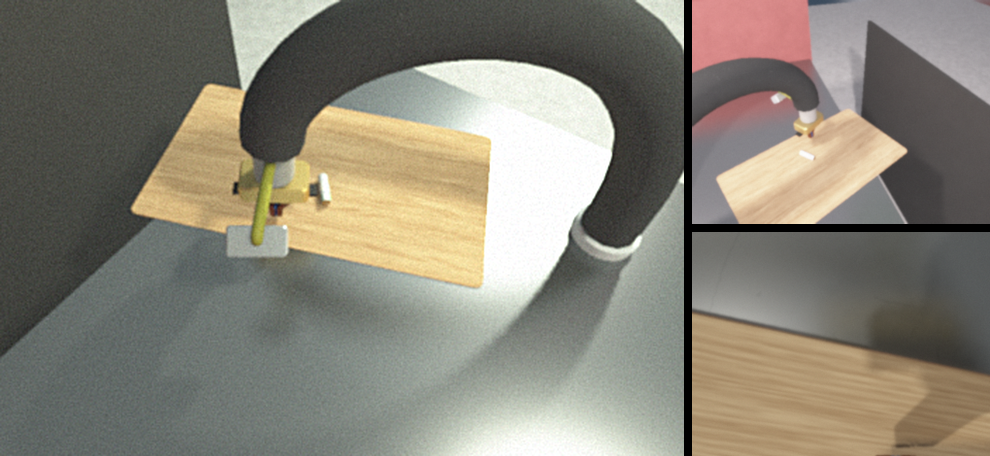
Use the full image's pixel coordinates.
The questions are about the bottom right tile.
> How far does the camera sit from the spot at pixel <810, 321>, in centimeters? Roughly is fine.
13 cm
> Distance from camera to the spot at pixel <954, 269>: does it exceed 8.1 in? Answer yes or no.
no
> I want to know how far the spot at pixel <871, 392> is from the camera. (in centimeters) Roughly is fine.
14 cm
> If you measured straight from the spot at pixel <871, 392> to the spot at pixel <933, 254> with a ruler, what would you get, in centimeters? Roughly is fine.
6 cm
